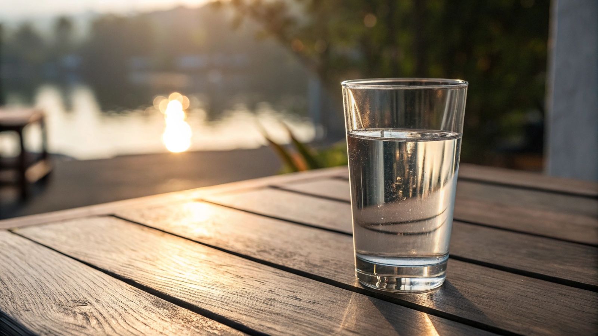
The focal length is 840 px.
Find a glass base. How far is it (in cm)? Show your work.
Pixel: (400, 276)
Endpoints: (355, 274), (445, 277)
Apparent size = sqrt((445 - 355)^2 + (277 - 274)^2) = 90 px
Physical size ≈ 6.4 cm
Depth = focal length * physical size / apparent size = 840 * 6.4 / 90 = 59.7 cm
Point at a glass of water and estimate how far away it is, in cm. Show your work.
Pixel: (403, 177)
Endpoints: (399, 290), (405, 78)
Apparent size = sqrt((405 - 399)^2 + (290 - 78)^2) = 212 px
Physical size ≈ 15.1 cm
Depth = focal length * physical size / apparent size = 840 * 15.1 / 212 = 59.8 cm
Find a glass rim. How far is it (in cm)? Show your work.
Pixel: (399, 85)
Endpoints: (340, 83), (468, 83)
Apparent size = 468 - 340 = 128 px
Physical size ≈ 9.3 cm
Depth = focal length * physical size / apparent size = 840 * 9.3 / 128 = 61.0 cm
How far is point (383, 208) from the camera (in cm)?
59.1
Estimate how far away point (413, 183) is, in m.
0.587
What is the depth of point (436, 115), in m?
0.598
